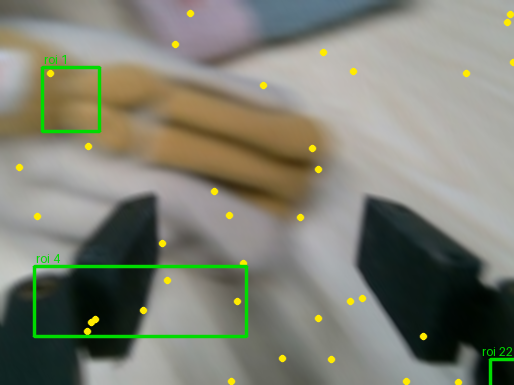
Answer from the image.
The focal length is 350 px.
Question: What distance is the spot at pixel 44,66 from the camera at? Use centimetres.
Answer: 12.9 cm.

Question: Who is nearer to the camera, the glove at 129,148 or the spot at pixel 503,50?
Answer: The glove at 129,148.

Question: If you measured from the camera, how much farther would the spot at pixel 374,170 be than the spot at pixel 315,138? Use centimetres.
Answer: 2.0 cm.

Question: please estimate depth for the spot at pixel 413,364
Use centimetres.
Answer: 11.9 cm.

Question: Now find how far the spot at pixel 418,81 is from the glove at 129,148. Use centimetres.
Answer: 14.1 cm.

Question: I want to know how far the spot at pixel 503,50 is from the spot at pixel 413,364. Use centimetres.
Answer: 16.2 cm.

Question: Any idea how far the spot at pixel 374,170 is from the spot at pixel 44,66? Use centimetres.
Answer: 14.2 cm.

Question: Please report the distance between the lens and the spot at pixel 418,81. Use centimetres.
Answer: 17.8 cm.

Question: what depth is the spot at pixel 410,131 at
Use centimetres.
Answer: 16.4 cm.

